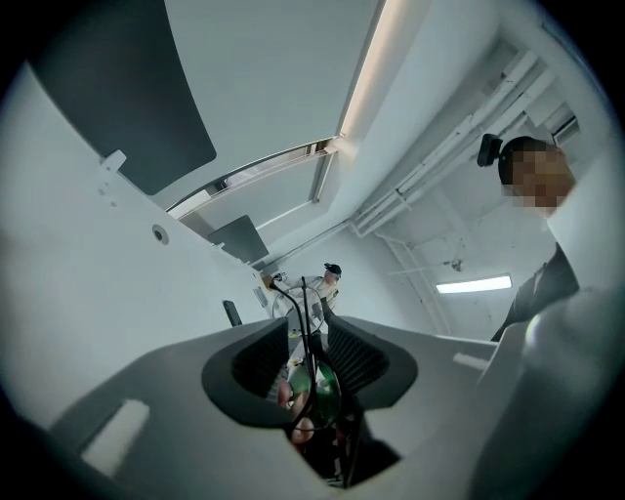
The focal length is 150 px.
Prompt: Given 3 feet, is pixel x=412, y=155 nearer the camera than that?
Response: Nope

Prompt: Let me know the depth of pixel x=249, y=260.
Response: 4.0 feet

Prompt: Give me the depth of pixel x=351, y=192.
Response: 4.8 feet

